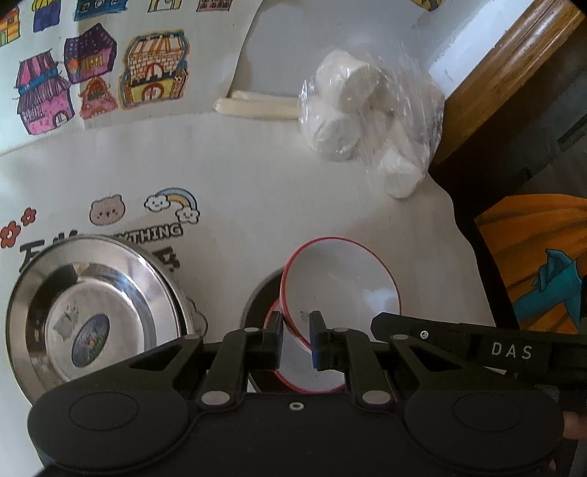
The distance from the stainless steel plate at column 95, row 312 to the spot at pixel column 77, row 231 is eighty-eight millimetres.
From the viewpoint of this photo, the dark round plate at column 259, row 297 is one hundred ninety-seven millimetres away.
Of the white tablecloth at column 257, row 184 and the stainless steel plate at column 95, row 312, the more distant from the viewpoint is the white tablecloth.
How much farther the spot at pixel column 489, row 256 is than the spot at pixel column 77, row 231 from the camera: three hundred ninety-three millimetres.
Looking through the camera, the spot at pixel column 404, row 354 is about seventy-seven millimetres away.
The estimated depth of the spot at pixel column 173, row 387 from the camera is sixty-two millimetres.
Seen from the camera, of the spot at pixel column 361, row 167 and the spot at pixel column 371, row 123 the further one is the spot at pixel column 361, row 167.
